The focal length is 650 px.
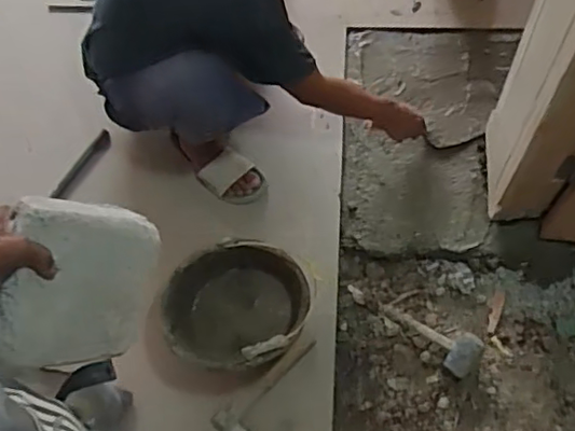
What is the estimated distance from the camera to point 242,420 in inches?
52.73

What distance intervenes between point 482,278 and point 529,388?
0.25m

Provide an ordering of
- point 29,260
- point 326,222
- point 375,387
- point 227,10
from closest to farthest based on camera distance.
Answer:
point 29,260 → point 227,10 → point 375,387 → point 326,222

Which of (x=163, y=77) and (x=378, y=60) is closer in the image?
(x=163, y=77)

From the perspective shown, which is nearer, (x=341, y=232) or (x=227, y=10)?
(x=227, y=10)

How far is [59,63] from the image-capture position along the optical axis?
173.4cm

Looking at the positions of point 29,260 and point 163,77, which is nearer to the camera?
point 29,260

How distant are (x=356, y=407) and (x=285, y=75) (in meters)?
0.70

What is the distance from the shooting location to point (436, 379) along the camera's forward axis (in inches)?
53.57

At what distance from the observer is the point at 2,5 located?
1831 mm

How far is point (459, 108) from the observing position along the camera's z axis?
1.54 meters

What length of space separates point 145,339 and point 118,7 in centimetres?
67.3

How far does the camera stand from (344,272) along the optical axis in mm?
1452

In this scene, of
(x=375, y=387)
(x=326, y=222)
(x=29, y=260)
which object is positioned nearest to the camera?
(x=29, y=260)

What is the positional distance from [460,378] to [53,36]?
1.33m

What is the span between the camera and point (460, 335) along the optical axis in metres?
1.37

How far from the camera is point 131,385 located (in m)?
1.39

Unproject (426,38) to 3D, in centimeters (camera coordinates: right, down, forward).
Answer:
(35.3, -45.0, 162.3)

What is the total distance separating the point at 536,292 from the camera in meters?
1.38

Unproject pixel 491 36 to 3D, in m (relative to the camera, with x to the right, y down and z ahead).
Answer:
(0.514, -0.453, 1.597)

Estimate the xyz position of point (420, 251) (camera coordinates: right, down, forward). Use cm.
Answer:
(29.7, 8.1, 142.4)

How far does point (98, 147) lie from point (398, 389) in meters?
0.90

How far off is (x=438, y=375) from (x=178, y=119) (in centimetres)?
75.9
